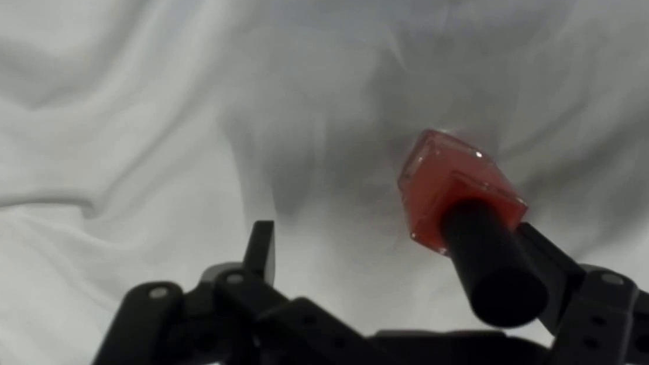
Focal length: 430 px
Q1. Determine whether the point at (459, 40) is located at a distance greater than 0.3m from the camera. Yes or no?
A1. No.

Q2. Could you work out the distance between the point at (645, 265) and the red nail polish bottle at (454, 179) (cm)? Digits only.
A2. 11.3

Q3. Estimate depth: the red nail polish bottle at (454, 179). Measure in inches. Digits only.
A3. 5.0

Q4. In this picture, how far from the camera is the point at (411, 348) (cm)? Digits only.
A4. 9.2

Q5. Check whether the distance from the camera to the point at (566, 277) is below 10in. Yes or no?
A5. Yes.

